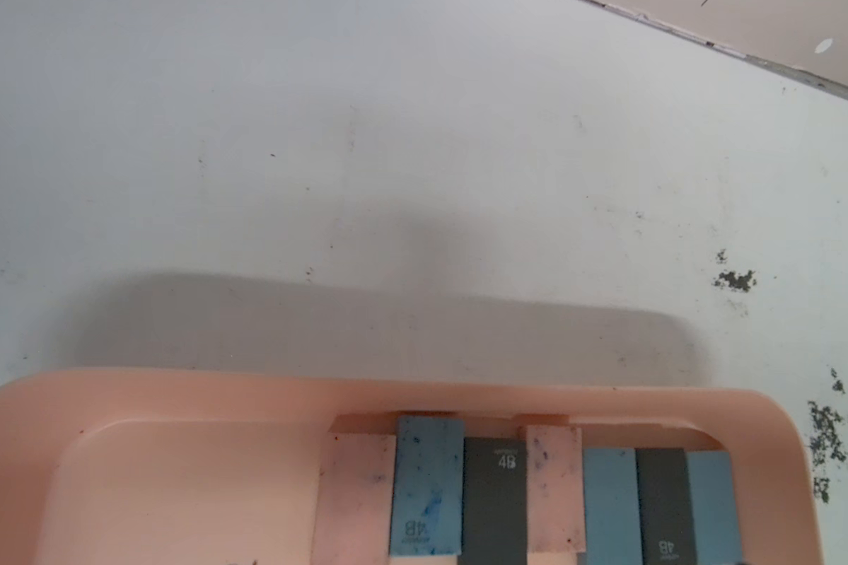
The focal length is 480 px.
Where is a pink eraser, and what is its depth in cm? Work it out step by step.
Position in the image: (347, 529)
Endpoints: (317, 505), (390, 510)
Size in the image = √((390 − 317)² + (510 − 505)²) = 73 px
True size ≈ 2.4 cm
Distance = focal length × true size ÷ size in the image = 480 × 2.4 ÷ 73 = 15.8 cm
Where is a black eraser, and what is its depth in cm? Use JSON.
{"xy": [663, 470], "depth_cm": 20.1}
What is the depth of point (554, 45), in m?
0.251
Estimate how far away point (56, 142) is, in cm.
16.6
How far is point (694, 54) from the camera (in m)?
0.285
